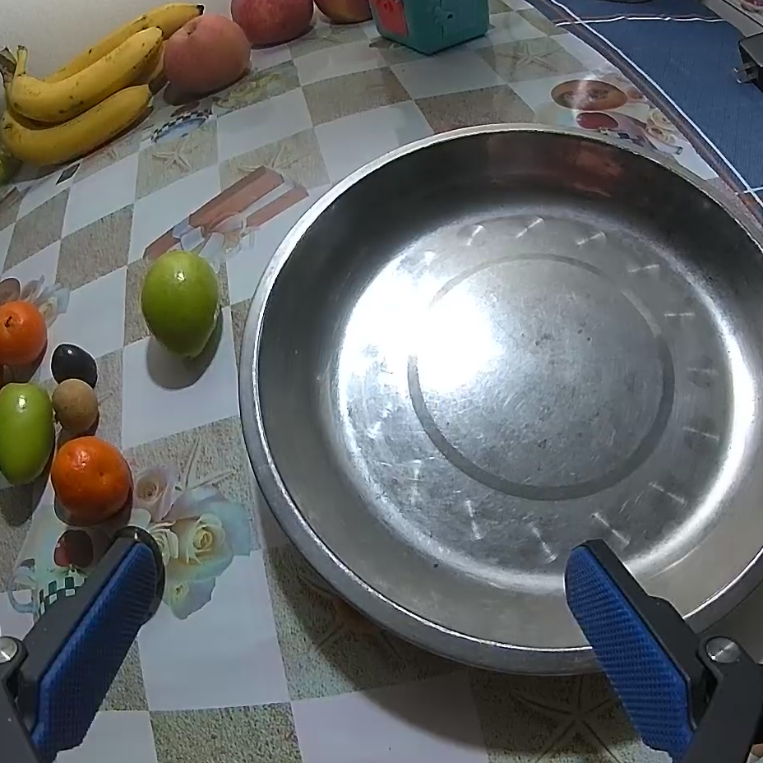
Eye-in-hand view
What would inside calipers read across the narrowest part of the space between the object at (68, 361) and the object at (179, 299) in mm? About 47 mm
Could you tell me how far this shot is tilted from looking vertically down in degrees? About 27°
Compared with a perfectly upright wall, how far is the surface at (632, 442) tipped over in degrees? About 89°
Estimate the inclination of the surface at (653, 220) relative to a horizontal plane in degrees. About 53°
